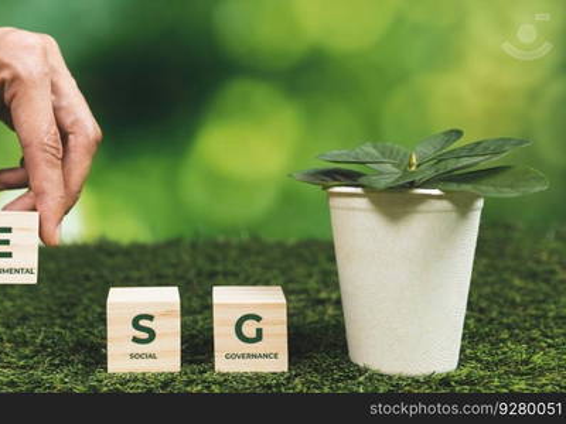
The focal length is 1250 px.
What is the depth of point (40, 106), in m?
0.64
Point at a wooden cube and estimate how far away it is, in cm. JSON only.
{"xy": [143, 330], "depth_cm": 64.2}
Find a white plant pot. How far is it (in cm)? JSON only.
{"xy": [403, 274], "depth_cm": 62.8}
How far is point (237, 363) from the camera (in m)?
0.64
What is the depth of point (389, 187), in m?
0.62
